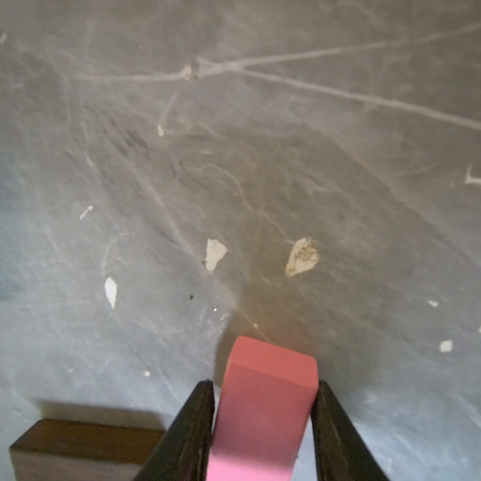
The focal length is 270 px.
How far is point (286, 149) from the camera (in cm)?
8.2
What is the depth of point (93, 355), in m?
0.107
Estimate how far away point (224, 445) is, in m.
0.085
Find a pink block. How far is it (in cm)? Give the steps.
Pixel: (271, 376)
Opposite edges: (218, 407), (306, 426)
Apparent span = √((306 − 218)² + (426 − 407)²) = 90 px
Physical span ≈ 2.7 cm
Distance = focal length × physical span ÷ apparent span = 270 × 2.7 ÷ 90 = 8.1 cm
